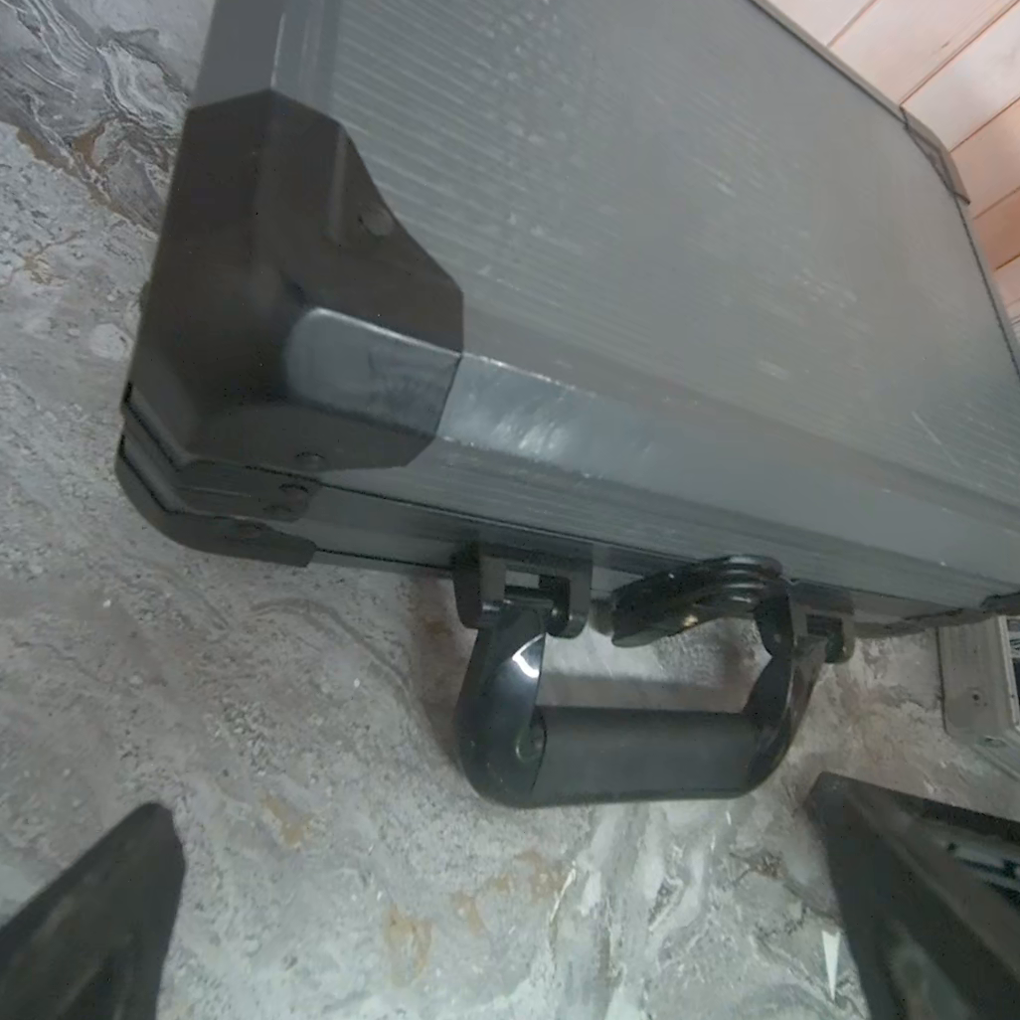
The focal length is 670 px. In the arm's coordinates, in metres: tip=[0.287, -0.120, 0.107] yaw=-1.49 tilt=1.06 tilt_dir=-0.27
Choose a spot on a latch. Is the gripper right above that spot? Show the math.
Latch: pixel (698, 596)
Going straight down, the gripper lands at: (309, 829)
Gap right in the picture ≈ 0.082 m
Gap up in the picture ≈ 0.053 m
Picture right, in the arm's axes = (cos(yaw), sin(yaw)) = (cos(-1.49), sin(-1.49)) = (0.081, -0.997)
Picture up, in the arm's axes = (-sin(yaw), cos(yaw)) = (0.997, 0.081)
Move = gap right × picture right + gap up × picture up = 0.082 × (0.081, -0.997) + 0.053 × (0.997, 0.081) = (0.059, -0.077) m
Target = tip + move = (0.287, -0.120) + (0.059, -0.077) = (0.346, -0.197) m
Distance to move = √(0.059² + (-0.077)²) = 0.097 m
Lined up (within 0.02 m)? 0.097 ≥ 0.02, so no
